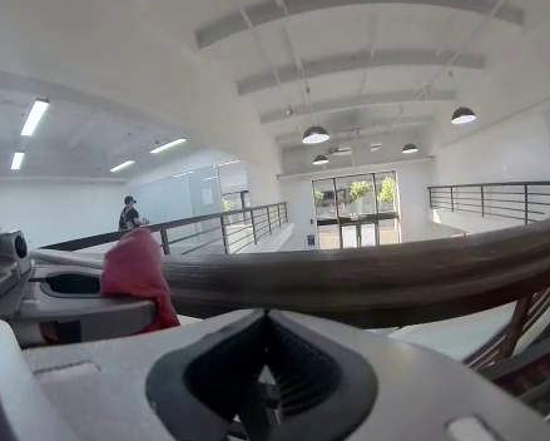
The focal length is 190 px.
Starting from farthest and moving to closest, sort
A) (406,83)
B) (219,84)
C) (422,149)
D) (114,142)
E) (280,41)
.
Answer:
(422,149)
(114,142)
(406,83)
(219,84)
(280,41)

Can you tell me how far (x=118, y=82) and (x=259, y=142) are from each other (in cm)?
397.8

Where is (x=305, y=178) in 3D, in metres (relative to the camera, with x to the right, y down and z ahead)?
(1.206, -1.671, 7.338)

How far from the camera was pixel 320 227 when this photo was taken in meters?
7.684

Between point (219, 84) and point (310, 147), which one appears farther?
point (310, 147)

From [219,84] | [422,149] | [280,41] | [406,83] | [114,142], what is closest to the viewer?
[280,41]

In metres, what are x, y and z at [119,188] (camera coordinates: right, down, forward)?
(-5.878, -1.180, 5.800)

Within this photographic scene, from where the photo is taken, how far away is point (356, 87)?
145.93 inches

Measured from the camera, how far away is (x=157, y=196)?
18.646 feet

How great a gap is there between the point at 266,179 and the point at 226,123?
3068 mm

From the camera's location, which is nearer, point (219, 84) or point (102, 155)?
point (219, 84)

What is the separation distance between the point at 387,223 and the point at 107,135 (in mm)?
10247

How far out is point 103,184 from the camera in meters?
5.175

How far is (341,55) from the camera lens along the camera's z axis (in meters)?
2.759

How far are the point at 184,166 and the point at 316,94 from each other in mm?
4308

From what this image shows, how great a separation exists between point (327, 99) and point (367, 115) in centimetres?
169.0

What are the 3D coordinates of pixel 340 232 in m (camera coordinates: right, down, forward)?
(2.682, 0.496, 7.540)

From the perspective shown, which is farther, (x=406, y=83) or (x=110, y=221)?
(x=110, y=221)

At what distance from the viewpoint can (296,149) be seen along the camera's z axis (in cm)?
700.1

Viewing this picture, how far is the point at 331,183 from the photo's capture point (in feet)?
23.744

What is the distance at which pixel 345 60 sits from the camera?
2.844 meters

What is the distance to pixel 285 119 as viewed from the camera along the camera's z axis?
15.700 ft

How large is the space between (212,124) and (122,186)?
19.245 ft
